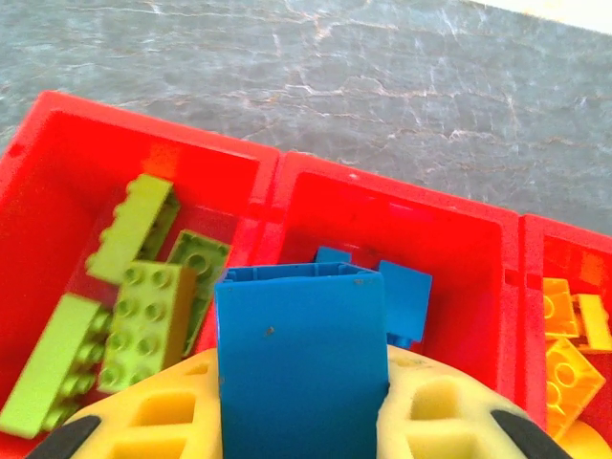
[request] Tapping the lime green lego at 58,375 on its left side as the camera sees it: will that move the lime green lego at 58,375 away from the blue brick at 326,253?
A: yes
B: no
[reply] B: no
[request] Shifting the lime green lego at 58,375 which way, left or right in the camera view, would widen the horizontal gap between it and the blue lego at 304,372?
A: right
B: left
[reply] B: left
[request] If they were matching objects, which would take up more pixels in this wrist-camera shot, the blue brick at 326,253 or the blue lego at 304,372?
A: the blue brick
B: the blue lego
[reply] B: the blue lego
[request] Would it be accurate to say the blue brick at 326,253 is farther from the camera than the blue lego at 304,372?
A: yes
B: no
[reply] A: yes
